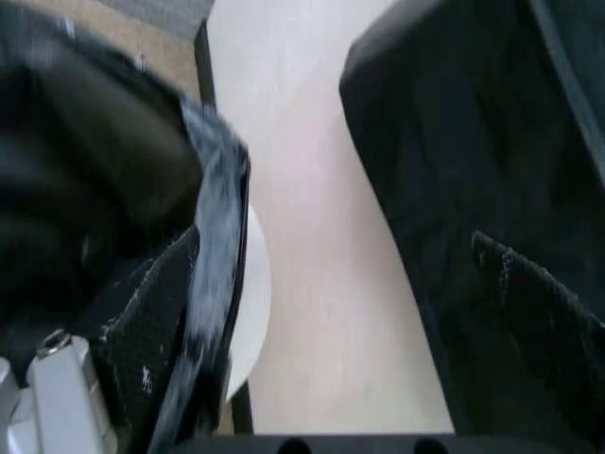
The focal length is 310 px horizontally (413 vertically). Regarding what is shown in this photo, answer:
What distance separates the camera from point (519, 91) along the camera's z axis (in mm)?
174

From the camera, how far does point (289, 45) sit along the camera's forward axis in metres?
0.447

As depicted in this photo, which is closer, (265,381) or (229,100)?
(265,381)

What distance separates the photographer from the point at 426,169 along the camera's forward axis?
8.37 inches

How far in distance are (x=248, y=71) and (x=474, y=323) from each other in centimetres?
47.4

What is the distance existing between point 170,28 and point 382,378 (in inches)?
28.74

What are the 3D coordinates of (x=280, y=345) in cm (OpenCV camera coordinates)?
(-2.7, 12.1, 42.9)

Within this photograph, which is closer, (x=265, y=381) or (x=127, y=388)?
(x=127, y=388)

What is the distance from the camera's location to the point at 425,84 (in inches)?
8.05

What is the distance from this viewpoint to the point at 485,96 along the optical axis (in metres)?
0.185

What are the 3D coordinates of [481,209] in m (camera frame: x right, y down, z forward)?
(0.114, -0.009, 0.192)

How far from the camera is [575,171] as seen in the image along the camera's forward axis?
0.525 feet

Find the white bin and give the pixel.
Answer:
[251,303]

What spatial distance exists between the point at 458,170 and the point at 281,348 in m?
0.302

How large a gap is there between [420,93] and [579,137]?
0.087 meters

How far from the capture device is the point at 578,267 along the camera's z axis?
0.518ft

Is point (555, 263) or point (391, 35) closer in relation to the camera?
point (555, 263)

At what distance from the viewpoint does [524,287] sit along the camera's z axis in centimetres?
9.2
